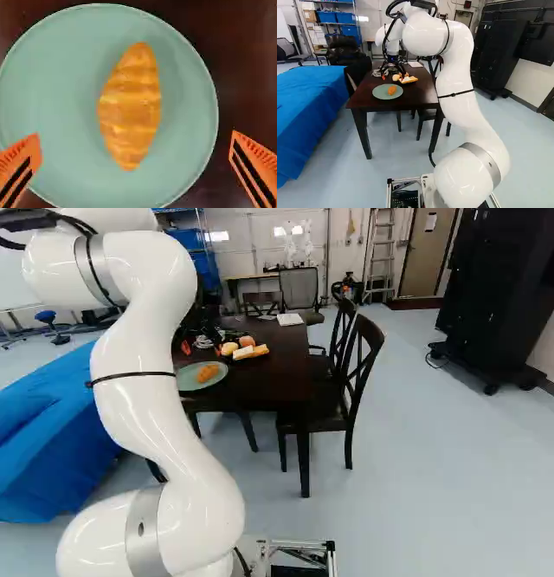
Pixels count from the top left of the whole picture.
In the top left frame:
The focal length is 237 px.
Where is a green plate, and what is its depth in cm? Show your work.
Pixel: (54, 175)
Edges: (40, 20), (173, 201)
Apparent size = √((173 − 40)² + (201 − 20)²) = 225 px
Actual size ≈ 25.9 cm
Depth = focal length × actual size ÷ apparent size = 237 × 25.9 ÷ 225 = 27.3 cm
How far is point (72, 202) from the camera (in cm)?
29.6
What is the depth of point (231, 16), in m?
0.256
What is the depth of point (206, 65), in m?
0.269
